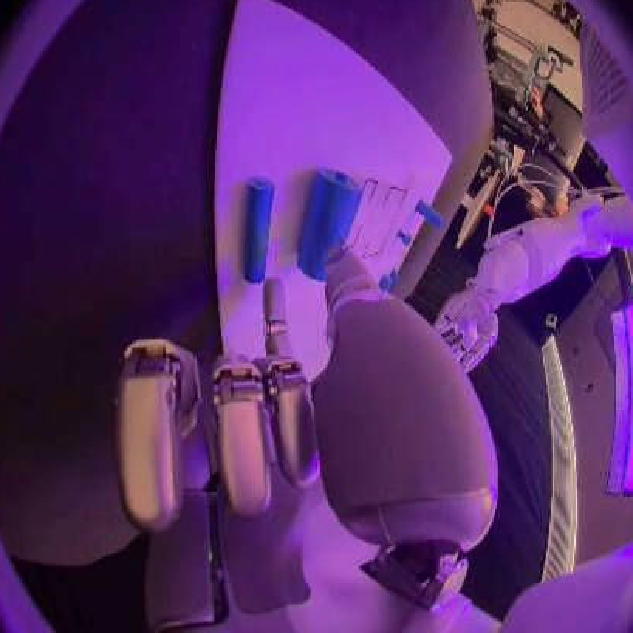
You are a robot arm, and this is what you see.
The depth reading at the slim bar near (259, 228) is 0.112 metres.
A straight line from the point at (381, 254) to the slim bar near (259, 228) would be 0.212 metres long.
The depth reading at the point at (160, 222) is 0.080 metres.
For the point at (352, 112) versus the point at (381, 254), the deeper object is the point at (381, 254).
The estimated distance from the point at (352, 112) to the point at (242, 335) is 0.160 metres.
